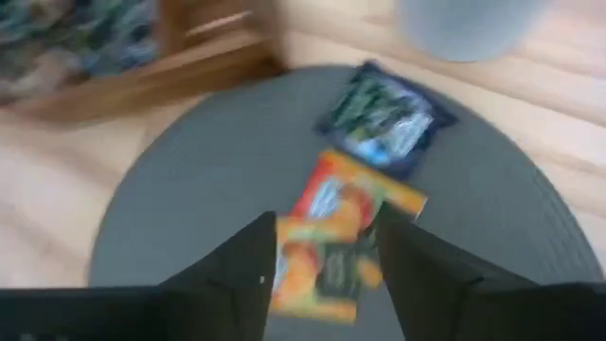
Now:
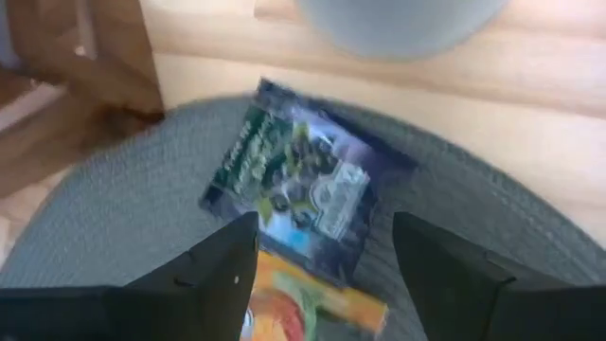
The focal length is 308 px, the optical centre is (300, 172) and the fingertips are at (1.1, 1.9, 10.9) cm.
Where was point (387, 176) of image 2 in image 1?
[441, 124]
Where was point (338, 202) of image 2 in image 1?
[409, 135]
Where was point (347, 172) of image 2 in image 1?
[418, 119]
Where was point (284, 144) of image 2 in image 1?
[379, 99]
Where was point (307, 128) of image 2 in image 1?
[396, 91]
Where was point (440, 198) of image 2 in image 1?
[468, 142]
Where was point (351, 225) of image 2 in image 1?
[414, 148]
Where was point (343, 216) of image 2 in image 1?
[410, 143]
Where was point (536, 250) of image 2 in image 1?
[522, 183]
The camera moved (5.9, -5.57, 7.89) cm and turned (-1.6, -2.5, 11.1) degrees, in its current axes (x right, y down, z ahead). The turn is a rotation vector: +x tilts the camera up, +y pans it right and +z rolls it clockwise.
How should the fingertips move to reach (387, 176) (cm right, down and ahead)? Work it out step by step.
In image 1: (441, 124)
Lens distortion: small
With the camera's turn undone = (441, 124) rotated by (1.6, 2.5, -11.1) degrees = (445, 86)
Parallax in y = 86 - 176 = -90 px
Pixels from centre = 86 - 172 = -86 px
Depth = (focal length * move down - pixels from centre * move ahead) / parallax = (308 * (-5.57) - (-86) * 7.89) / (-90) = (-1715.56 - (-678.54)) / (-90) = -1037.02 / (-90) = 11.5 cm
Right of the camera = (x - centre x) * depth / focal length = (387 - 300) * 11.5 / 308 = 3.2 cm
Down from the camera = (y - centre y) * depth / focal length = (176 - 172) * 11.5 / 308 = 0.1 cm
Offset = (right, down, depth) - fingertips = (3.2, 0.1, 11.5) - (1.1, 1.9, 10.9) = (2.1, -1.8, 0.6) cm
Between the fingers? maybe
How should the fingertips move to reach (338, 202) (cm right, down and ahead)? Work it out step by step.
In image 1: (409, 135)
Lens distortion: small
With the camera's turn undone = (409, 135) rotated by (1.6, 2.5, -11.1) degrees = (415, 104)
Parallax in y = 104 - 202 = -98 px
Pixels from centre = 104 - 172 = -68 px
Depth = (focal length * move down - pixels from centre * move ahead) / parallax = (308 * (-5.57) - (-68) * 7.89) / (-98) = (-1715.56 - (-536.52)) / (-98) = -1179.04 / (-98) = 12.0 cm
Right of the camera = (x - centre x) * depth / focal length = (338 - 300) * 12.0 / 308 = 1.5 cm
Down from the camera = (y - centre y) * depth / focal length = (202 - 172) * 12.0 / 308 = 1.2 cm
Offset = (right, down, depth) - fingertips = (1.5, 1.2, 12.0) - (1.1, 1.9, 10.9) = (0.4, -0.7, 1.1) cm
Between the fingers? maybe
